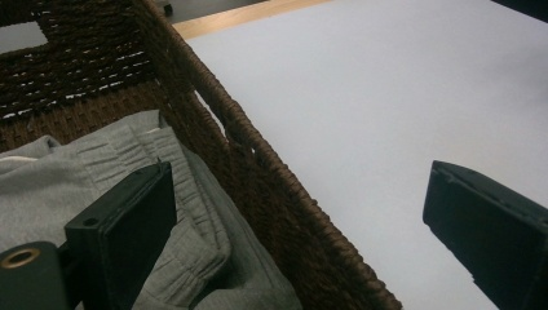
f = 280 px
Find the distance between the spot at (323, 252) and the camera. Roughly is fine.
5 inches
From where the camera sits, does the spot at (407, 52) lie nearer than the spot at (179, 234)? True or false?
false
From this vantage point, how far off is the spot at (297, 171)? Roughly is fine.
11 inches
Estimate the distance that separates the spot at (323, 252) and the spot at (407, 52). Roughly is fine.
15 inches
